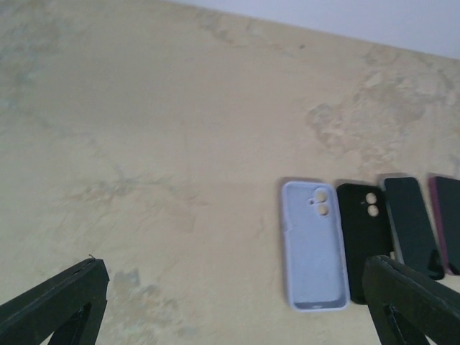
I need to move sideways to line up with the empty lavender case at (313, 244), and the move is 9.9cm to the right.
In this image, the empty black case at (366, 241) sits on the gripper's right.
The forward offset of the empty lavender case at (313, 244) from the gripper's fingertips along the approach axis is 20.4cm.
In the pointing direction, the distance still to close between the jaws and the empty black case at (366, 241) is 22.1cm.
